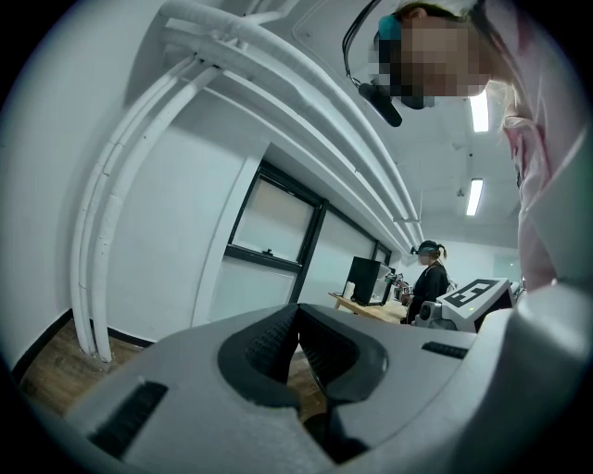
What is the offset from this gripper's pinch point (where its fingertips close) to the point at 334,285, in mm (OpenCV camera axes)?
(558, 671, 1795)

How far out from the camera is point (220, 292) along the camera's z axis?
1106 mm

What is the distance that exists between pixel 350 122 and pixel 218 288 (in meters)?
1.629

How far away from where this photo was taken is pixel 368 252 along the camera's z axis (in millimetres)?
2409

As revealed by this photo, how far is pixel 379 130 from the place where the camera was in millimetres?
1678

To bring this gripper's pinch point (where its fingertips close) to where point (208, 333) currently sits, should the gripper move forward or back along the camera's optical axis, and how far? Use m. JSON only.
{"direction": "back", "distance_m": 0.051}

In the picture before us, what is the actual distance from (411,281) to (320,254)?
304.7cm

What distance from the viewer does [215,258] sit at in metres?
0.813

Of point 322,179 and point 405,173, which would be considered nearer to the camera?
point 322,179

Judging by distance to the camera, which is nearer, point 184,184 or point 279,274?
point 184,184

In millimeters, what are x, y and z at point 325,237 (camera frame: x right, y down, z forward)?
(391, 32, 1731)

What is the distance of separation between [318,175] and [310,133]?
0.370 metres

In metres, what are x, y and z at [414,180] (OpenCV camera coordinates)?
(2.478, -1.134, 2.274)

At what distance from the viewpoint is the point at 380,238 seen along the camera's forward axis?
234.8 cm

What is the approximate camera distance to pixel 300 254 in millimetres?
1559

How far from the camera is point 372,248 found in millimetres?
2493

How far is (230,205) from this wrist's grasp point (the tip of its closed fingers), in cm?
87.6

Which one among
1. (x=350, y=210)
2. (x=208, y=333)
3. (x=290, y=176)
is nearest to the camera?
(x=208, y=333)

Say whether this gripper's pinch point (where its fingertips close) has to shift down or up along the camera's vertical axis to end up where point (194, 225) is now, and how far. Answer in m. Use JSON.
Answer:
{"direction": "up", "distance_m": 0.110}

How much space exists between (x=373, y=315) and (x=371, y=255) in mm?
1719

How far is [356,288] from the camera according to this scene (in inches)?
54.19

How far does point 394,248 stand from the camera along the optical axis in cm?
268.2

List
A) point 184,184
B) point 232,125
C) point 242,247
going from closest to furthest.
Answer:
point 184,184
point 232,125
point 242,247

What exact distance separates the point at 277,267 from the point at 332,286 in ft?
3.160

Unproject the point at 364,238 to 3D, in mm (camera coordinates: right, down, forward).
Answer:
(1215, 60, 2289)

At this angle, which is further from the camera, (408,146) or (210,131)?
(408,146)

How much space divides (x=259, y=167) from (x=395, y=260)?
10.997ft
